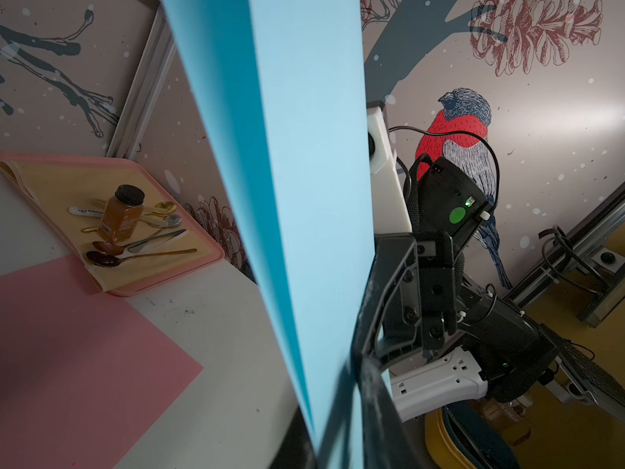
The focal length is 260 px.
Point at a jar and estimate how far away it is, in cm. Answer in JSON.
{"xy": [122, 212], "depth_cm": 49.1}
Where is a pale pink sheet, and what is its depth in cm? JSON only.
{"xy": [78, 373], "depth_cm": 35.1}
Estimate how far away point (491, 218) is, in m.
0.621
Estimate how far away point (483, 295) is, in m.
0.297
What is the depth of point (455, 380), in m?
0.351
